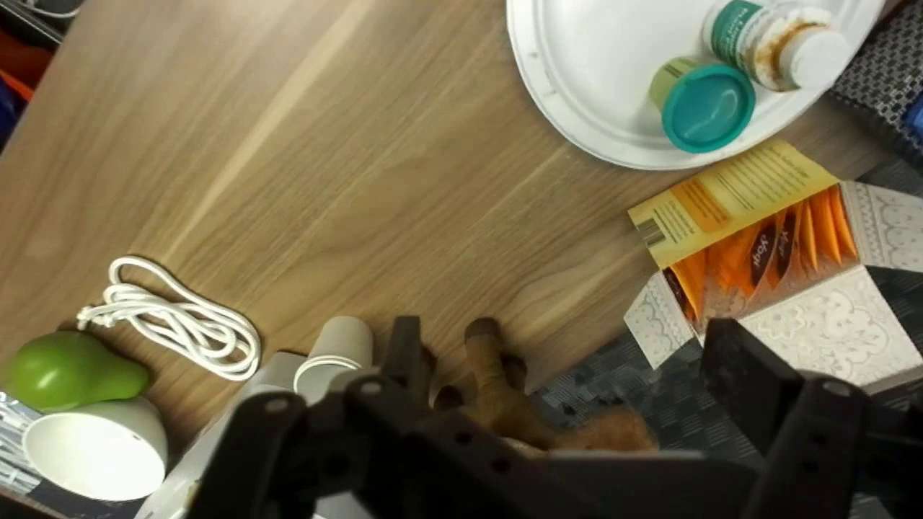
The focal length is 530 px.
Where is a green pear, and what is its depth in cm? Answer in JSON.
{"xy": [76, 371], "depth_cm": 43.8}
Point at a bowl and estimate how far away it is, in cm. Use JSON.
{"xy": [98, 446], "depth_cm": 49.0}
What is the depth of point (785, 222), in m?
0.333
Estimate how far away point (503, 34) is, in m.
0.336
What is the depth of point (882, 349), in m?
0.333
